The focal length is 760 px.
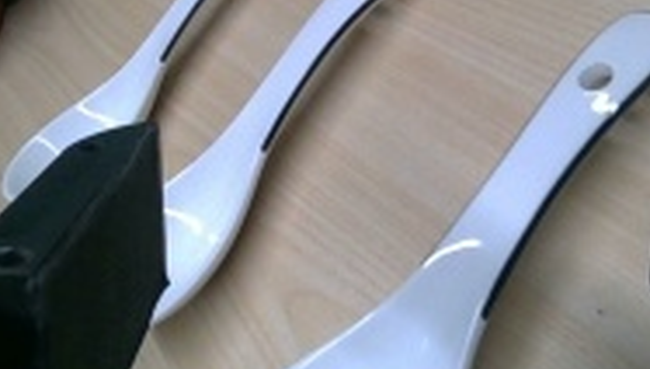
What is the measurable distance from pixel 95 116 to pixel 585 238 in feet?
0.556

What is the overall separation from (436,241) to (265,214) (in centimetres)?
5.5

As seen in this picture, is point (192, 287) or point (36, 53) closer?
point (192, 287)

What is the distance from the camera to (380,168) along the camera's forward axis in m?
0.182

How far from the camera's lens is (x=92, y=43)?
1.026 feet

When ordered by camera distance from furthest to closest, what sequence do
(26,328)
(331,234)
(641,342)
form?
(331,234) → (641,342) → (26,328)

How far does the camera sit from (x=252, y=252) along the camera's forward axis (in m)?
0.199

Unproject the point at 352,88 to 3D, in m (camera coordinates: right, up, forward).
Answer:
(0.007, 0.026, 0.199)

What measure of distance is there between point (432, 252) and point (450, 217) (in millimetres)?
16

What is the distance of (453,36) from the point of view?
18.3cm

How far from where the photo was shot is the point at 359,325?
15.4 cm

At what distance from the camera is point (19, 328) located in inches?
2.61

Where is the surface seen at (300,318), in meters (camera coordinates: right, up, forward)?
(-0.006, -0.031, 0.180)

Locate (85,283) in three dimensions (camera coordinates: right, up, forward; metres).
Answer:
(-0.023, -0.010, 0.076)

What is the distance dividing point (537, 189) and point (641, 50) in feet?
0.111

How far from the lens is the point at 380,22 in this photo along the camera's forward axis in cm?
20.2

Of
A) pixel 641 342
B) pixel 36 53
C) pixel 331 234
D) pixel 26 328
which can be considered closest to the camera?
pixel 26 328

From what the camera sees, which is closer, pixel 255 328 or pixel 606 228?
pixel 606 228

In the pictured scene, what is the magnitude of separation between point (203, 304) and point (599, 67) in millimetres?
117

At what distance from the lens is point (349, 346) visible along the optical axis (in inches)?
6.00

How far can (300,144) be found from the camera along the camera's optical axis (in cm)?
20.4

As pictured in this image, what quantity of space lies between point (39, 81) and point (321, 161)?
18.9 centimetres

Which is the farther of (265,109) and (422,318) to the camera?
(265,109)
